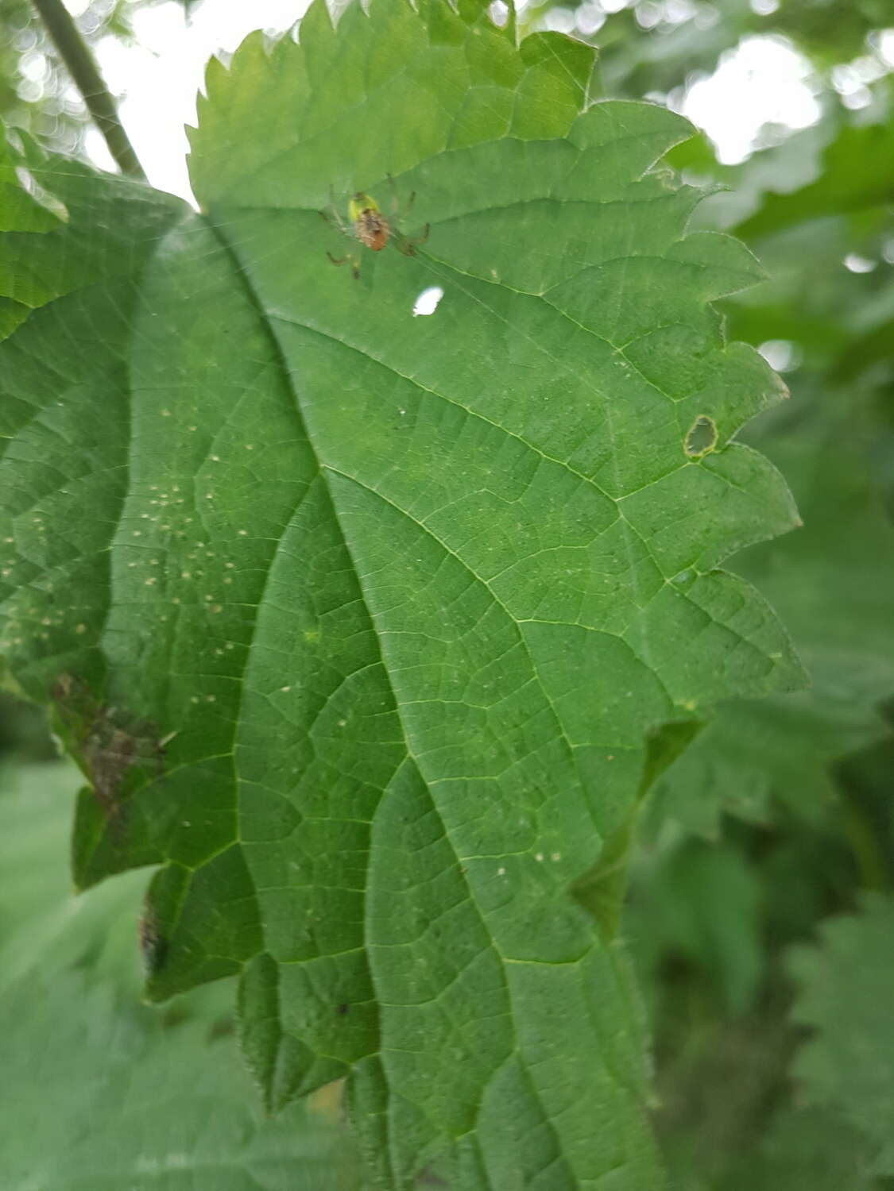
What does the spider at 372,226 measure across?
11 mm, roughly.

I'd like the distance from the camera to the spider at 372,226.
It's 119 mm away.

